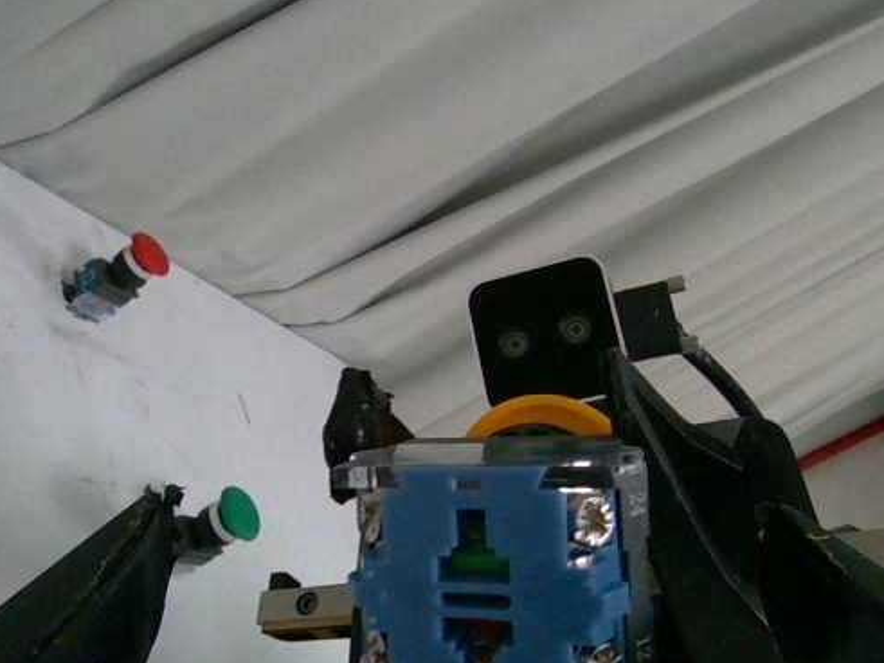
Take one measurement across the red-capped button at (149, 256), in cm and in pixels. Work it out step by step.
Actual size ≈ 3.5 cm
Opposite edges: (132, 239), (166, 273)
Size in pixels = sqrt((166 - 132)^2 + (273 - 239)^2) = 48 px
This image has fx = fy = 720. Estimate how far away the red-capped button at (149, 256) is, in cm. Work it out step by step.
Distance from the camera = focal length * actual size / size in pixels = 720 * 3.5 / 48 = 52.5 cm
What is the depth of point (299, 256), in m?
0.77
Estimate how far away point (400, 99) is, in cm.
61.9
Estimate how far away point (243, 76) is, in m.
0.54
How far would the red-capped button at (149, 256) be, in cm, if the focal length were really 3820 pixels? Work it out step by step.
Distance from the camera = focal length * actual size / size in pixels = 3820 * 3.5 / 48 = 278.5 cm
